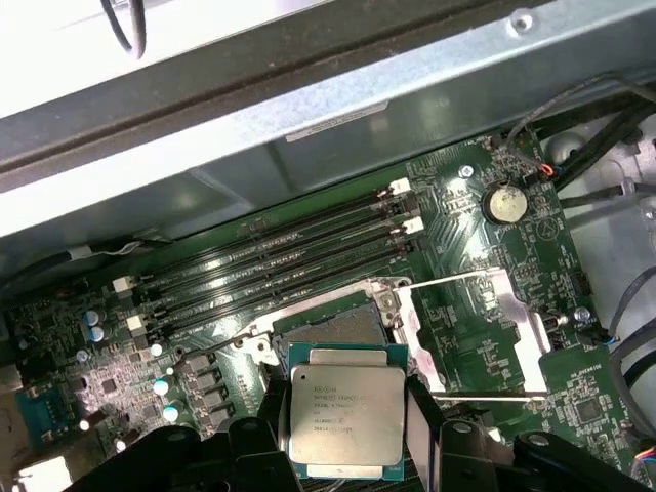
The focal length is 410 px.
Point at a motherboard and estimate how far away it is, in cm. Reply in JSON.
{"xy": [124, 354], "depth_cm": 22.2}
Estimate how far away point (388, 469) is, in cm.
15.0
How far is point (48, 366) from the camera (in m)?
0.217
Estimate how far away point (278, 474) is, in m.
0.086
